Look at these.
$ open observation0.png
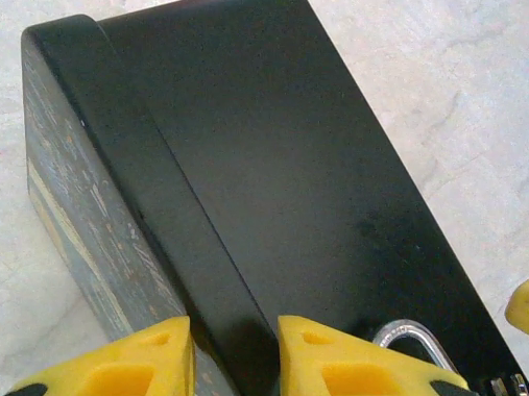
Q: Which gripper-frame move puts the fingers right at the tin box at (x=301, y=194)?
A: right: 1.8 centimeters, up: 2.2 centimeters, forward: 3.0 centimeters
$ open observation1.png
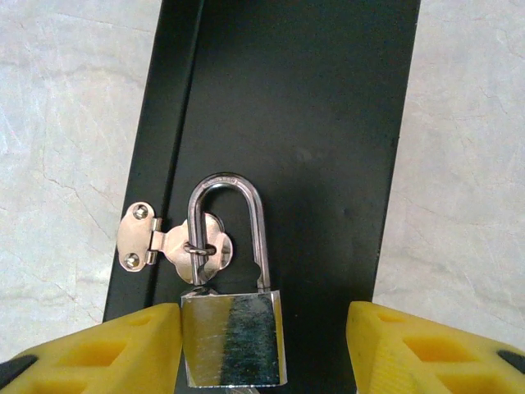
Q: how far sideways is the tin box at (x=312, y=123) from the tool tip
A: right: 1.6 centimeters
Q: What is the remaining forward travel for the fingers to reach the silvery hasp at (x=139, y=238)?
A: 1.9 centimeters
